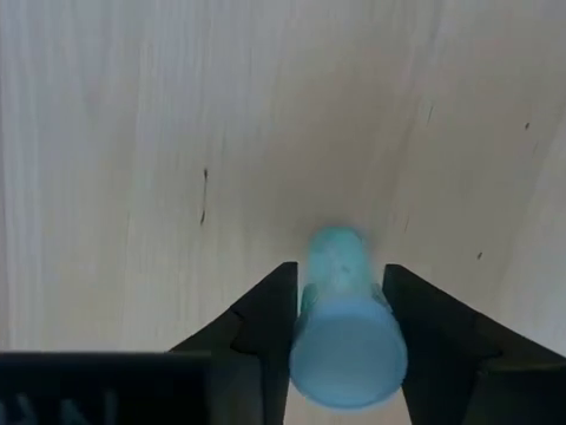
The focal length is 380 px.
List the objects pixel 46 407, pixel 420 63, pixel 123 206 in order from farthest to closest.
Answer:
pixel 123 206
pixel 420 63
pixel 46 407

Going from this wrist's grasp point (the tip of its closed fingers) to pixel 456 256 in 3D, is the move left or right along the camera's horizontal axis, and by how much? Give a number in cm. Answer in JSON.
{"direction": "right", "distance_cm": 4.5}

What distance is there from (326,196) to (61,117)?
0.10 m

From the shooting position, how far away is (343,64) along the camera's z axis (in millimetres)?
121

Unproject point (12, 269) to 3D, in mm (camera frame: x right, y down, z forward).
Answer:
(-104, 22, 153)

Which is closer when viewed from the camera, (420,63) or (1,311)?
(420,63)

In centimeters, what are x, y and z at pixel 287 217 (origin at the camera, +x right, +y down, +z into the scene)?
(0.2, 0.2, 13.6)

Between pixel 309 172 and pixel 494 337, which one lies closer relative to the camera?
pixel 494 337

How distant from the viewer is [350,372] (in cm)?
7.8

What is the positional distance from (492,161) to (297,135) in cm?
6.6

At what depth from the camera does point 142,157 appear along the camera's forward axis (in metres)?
0.14

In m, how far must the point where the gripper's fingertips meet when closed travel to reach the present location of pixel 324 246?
0.02

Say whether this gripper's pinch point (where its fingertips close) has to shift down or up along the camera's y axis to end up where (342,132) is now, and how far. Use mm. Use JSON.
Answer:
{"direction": "up", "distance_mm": 47}

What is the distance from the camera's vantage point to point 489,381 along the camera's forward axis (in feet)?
0.17

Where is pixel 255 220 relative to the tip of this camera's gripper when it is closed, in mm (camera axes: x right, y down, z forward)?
(-27, -17, 29)

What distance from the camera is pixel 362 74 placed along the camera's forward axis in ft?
0.40

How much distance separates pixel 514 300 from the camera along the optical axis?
136mm

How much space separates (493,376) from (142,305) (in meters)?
0.13

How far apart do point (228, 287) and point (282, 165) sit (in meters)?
0.05

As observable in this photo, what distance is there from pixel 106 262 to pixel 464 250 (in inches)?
5.22

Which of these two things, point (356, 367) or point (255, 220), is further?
point (255, 220)

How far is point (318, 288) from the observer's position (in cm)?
9.1

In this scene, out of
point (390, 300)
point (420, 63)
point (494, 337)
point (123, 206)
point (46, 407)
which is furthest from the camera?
point (123, 206)

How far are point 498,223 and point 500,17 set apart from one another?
6.7 centimetres

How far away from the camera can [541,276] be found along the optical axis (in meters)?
0.13

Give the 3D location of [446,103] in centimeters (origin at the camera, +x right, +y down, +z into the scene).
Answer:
(5.3, -3.5, 12.1)

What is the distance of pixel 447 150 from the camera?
0.12 meters
